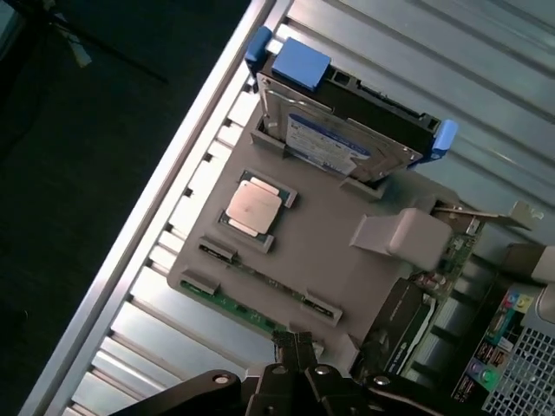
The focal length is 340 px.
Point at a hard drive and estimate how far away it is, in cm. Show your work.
Location: (336, 123)
Edge pixels: (256, 77), (420, 162)
Size in pixels = sqrt((420 - 256)**2 + (162 - 77)**2) = 185 px
Physical size ~ 10.5 cm
Depth = focal length * physical size / size in pixels = 340 * 10.5 / 185 = 19.3 cm
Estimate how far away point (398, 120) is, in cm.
18.2
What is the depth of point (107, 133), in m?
1.204
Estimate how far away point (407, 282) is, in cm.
28.0
